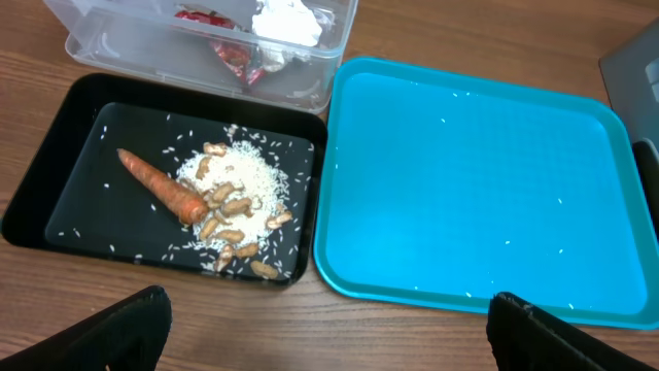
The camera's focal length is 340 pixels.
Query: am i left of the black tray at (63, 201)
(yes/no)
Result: No
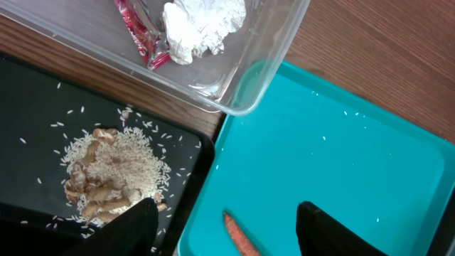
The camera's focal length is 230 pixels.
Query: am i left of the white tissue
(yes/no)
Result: No
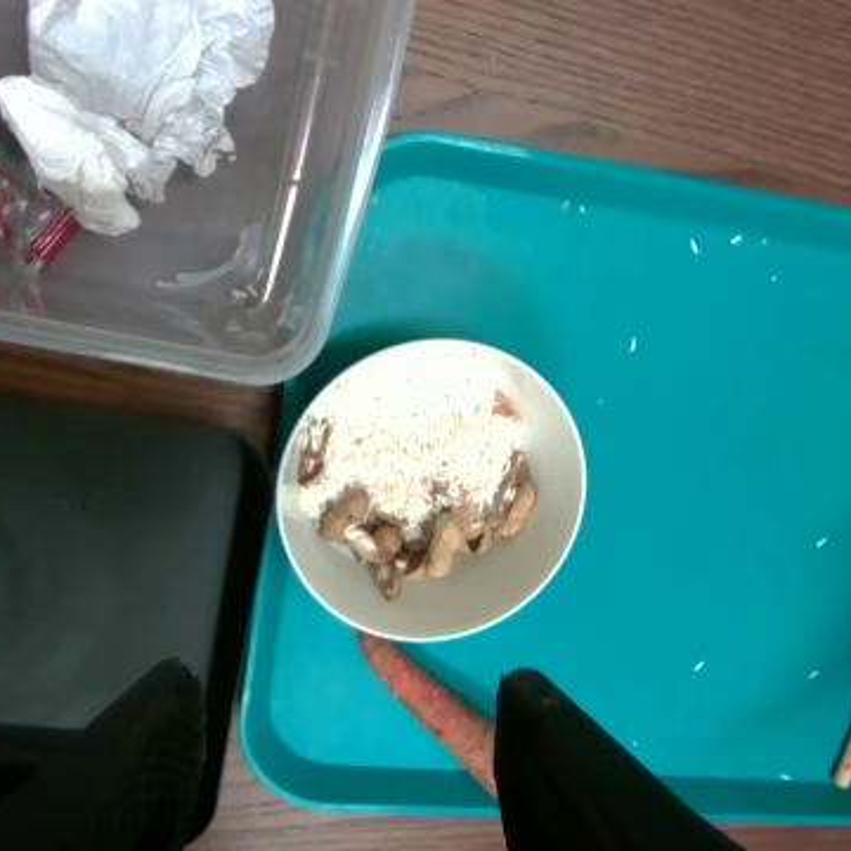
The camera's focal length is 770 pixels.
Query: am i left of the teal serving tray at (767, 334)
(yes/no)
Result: Yes
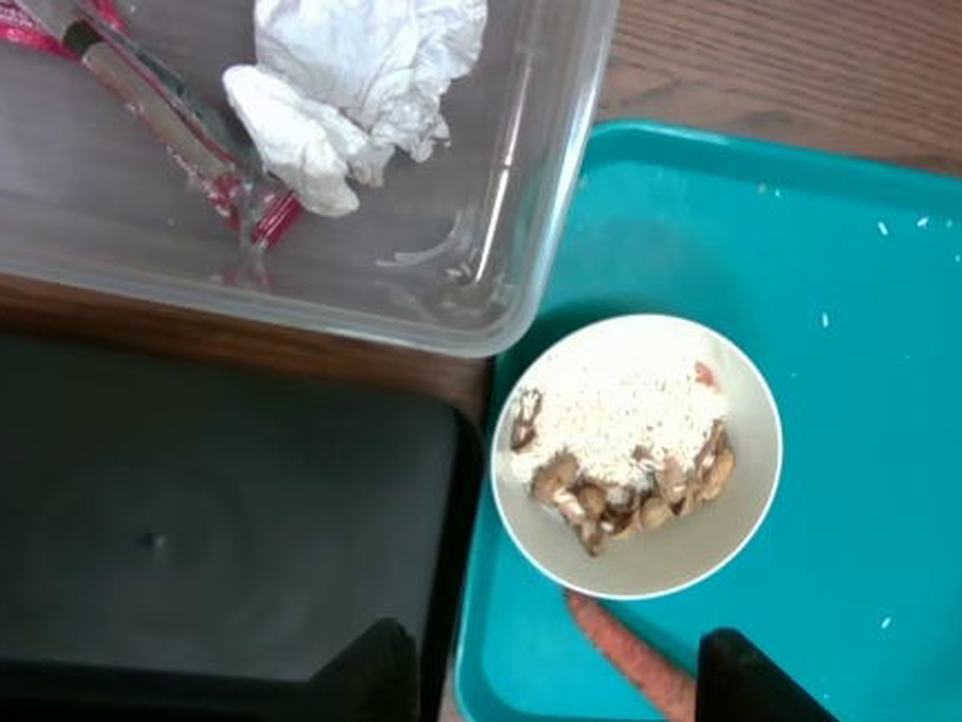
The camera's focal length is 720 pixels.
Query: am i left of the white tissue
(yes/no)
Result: No
